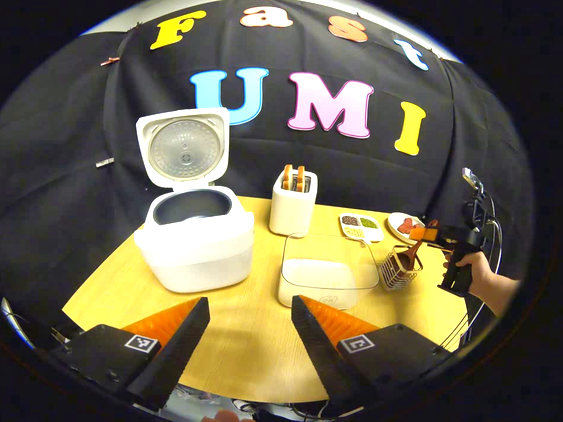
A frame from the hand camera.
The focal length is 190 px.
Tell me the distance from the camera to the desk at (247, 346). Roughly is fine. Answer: 263mm.
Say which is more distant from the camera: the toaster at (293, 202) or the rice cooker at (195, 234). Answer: The toaster.
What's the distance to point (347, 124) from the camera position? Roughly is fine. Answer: 651mm.
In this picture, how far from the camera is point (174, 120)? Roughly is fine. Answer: 351mm.
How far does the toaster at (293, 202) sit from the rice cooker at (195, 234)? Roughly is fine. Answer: 290mm.
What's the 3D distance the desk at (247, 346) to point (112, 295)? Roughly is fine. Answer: 349mm.
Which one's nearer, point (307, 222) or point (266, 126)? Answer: Point (307, 222).
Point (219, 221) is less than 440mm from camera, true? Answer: Yes.
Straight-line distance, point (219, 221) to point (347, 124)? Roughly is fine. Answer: 653mm.
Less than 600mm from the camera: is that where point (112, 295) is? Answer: Yes.
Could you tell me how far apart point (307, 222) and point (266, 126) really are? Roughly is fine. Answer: 442mm.
